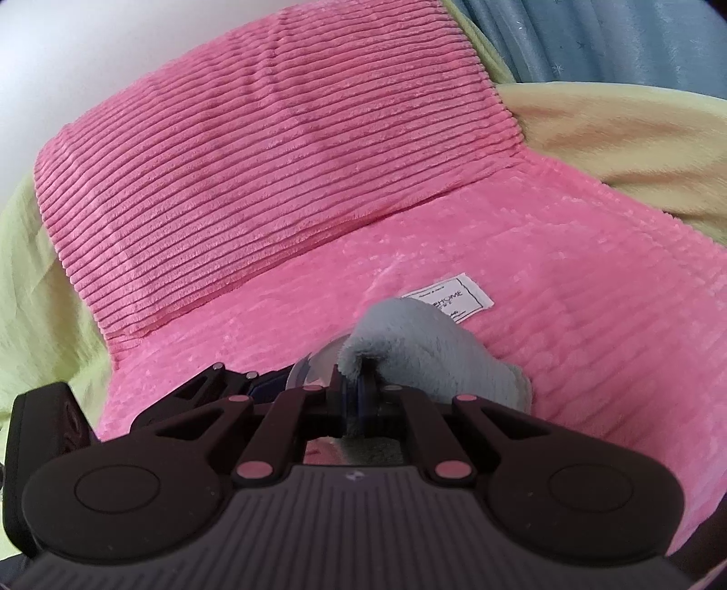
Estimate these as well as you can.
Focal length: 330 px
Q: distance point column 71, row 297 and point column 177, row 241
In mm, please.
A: approximately 297 millimeters
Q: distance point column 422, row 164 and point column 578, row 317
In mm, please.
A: approximately 354 millimeters
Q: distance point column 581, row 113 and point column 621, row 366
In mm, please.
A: approximately 358 millimeters
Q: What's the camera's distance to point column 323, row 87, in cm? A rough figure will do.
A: approximately 44 centimeters
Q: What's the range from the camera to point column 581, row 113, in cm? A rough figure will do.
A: approximately 33 centimeters
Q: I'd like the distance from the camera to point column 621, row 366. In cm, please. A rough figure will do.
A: approximately 17 centimeters
